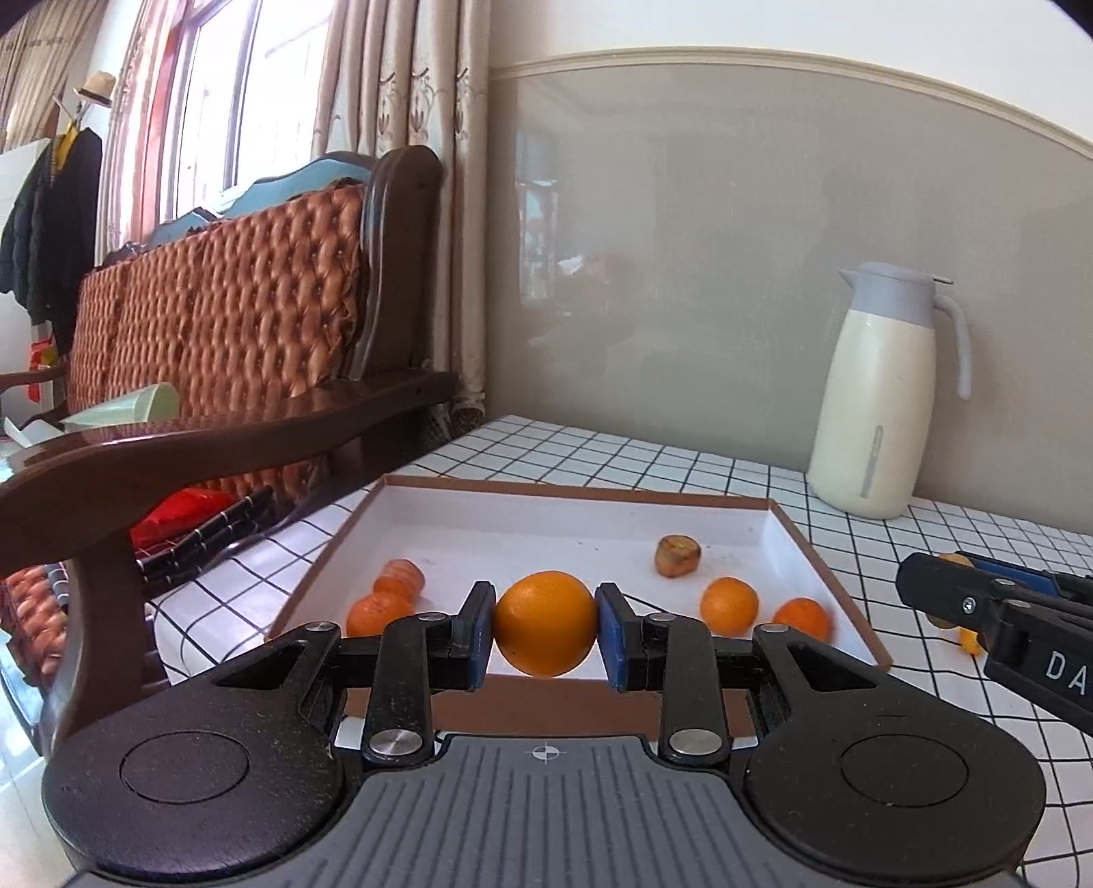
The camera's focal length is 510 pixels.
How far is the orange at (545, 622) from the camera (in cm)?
13.9
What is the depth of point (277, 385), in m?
0.637
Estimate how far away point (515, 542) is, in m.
0.399
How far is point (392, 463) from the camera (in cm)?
65.8
